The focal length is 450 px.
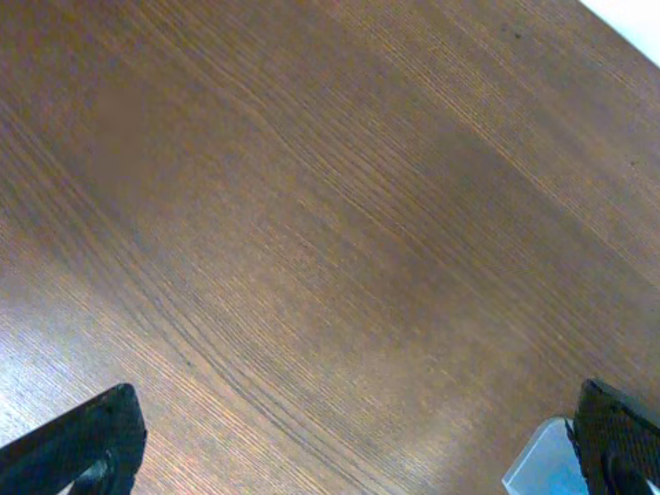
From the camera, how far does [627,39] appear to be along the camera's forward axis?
34.9 cm

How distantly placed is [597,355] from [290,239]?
25.3 centimetres

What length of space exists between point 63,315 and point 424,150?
29.4 cm

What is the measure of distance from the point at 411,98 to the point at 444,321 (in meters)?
0.175

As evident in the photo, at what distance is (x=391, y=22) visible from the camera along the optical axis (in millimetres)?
352

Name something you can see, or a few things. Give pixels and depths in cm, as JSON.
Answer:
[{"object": "container", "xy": [542, 461], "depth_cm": 32.0}]

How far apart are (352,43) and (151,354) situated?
0.922 ft

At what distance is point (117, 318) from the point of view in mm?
337

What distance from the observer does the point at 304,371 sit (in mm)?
332

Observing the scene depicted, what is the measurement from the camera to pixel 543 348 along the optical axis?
33.1cm

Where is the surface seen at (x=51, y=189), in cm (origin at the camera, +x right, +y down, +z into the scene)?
(-20.5, -4.3, 34.4)

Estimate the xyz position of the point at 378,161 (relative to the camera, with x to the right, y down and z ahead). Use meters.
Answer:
(0.038, -0.066, 0.344)

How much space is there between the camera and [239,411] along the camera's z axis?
13.01 inches

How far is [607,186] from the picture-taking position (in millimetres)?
340

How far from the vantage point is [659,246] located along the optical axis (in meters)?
0.336
